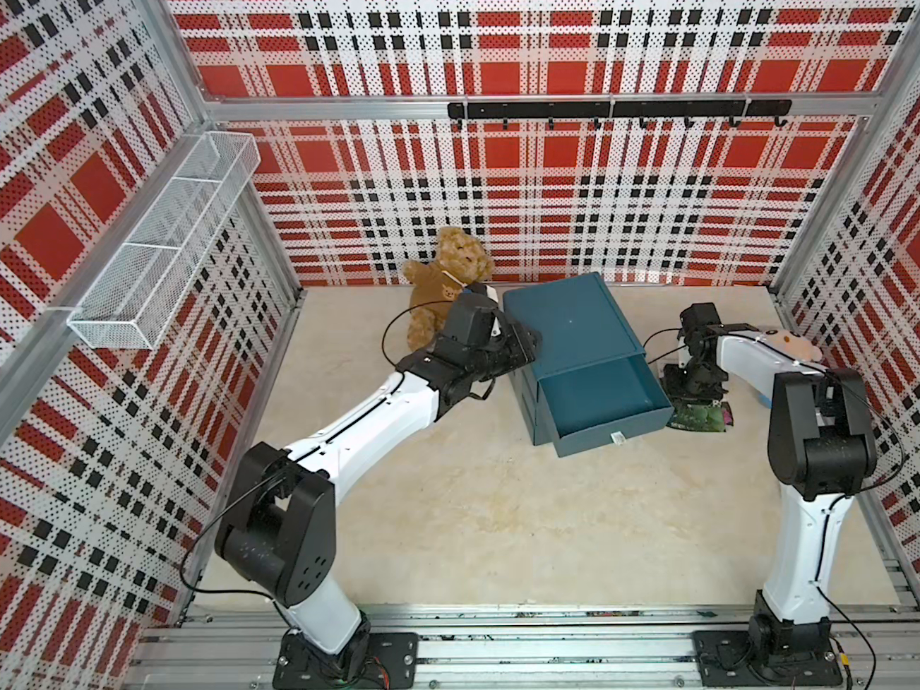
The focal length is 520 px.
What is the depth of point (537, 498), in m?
0.910
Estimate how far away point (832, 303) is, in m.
1.096
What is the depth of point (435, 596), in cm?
80.9
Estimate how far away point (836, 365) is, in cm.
108.6
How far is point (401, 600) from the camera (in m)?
0.813
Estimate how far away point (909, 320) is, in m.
0.884
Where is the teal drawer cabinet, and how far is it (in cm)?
(591, 377), 81.1 cm
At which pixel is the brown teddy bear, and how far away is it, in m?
(462, 260), 1.117 m
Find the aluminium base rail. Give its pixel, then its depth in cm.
(621, 675), 74.1 cm
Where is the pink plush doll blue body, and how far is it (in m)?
(801, 350), 1.043 m
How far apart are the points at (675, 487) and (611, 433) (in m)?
0.233
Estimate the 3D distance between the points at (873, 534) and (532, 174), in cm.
90.5
